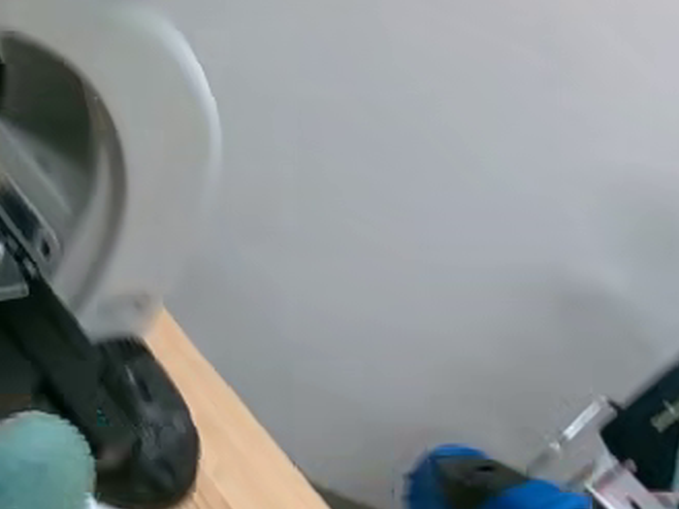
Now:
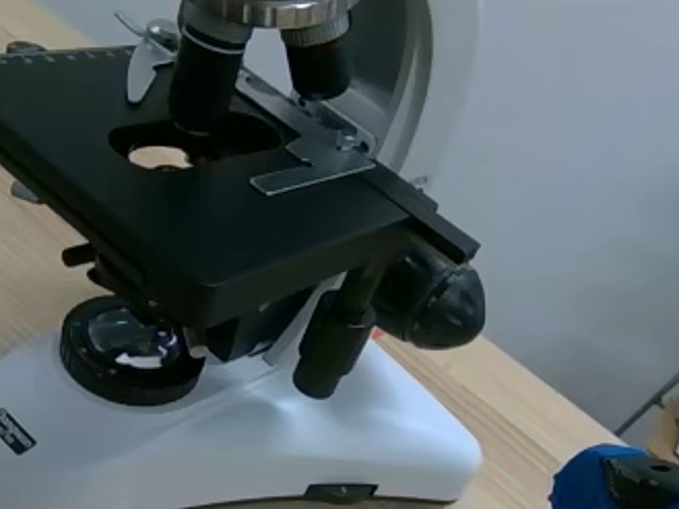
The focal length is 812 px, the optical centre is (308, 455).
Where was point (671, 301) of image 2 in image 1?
[529, 395]
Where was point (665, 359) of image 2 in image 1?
[514, 450]
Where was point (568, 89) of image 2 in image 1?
[462, 163]
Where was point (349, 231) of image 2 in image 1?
out of view
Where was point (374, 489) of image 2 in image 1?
out of view
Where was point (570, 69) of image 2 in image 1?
[467, 143]
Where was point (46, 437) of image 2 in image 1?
out of view
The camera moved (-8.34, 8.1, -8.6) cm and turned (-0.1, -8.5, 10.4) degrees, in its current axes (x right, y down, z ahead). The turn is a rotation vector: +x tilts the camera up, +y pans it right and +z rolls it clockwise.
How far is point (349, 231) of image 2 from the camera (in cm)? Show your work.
Same point in image 1: out of view, so can't triangulate
Estimated depth ≈ 28.6 cm
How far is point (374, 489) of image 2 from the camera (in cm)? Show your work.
Same point in image 1: out of view, so can't triangulate
Estimated depth ≈ 44.9 cm
